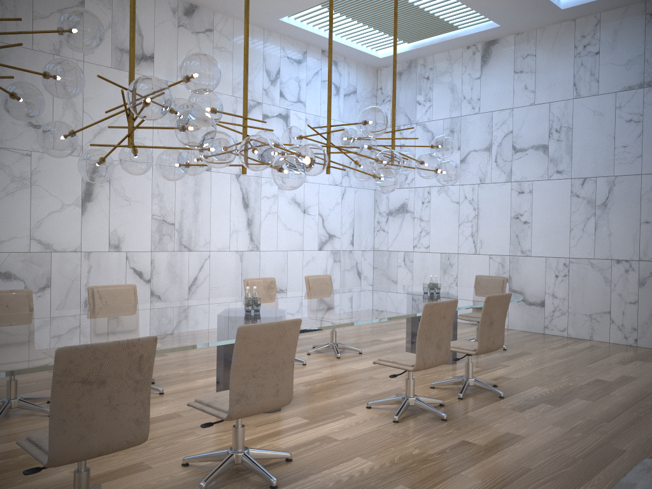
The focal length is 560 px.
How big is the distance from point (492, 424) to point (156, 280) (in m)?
5.34

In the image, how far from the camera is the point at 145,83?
11.6ft

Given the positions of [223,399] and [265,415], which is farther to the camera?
[265,415]

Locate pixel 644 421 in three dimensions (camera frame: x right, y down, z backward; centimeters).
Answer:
(269, 150, -478)

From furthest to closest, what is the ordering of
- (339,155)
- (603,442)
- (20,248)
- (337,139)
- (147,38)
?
(339,155), (147,38), (20,248), (337,139), (603,442)

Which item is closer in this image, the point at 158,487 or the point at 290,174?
the point at 158,487

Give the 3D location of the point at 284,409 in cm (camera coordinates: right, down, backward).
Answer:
(-36, 144, -493)

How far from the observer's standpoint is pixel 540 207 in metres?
9.23

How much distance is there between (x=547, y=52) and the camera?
30.1 feet

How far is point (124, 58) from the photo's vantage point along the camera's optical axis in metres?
7.80

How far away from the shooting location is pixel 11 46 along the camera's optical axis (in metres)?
3.59

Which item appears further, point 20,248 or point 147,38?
point 147,38

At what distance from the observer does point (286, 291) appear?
10.0 metres

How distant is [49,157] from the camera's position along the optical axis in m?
7.12

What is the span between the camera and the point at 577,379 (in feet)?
20.3

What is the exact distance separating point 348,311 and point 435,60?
710 cm

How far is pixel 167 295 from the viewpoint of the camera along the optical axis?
8349 mm

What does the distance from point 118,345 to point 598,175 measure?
314 inches

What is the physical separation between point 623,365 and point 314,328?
187 inches

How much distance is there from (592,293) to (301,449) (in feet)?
20.8

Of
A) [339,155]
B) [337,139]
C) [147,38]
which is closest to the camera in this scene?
[337,139]

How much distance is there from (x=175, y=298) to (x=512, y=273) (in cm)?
554

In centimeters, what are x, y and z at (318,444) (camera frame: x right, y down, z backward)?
(-6, 145, -411)
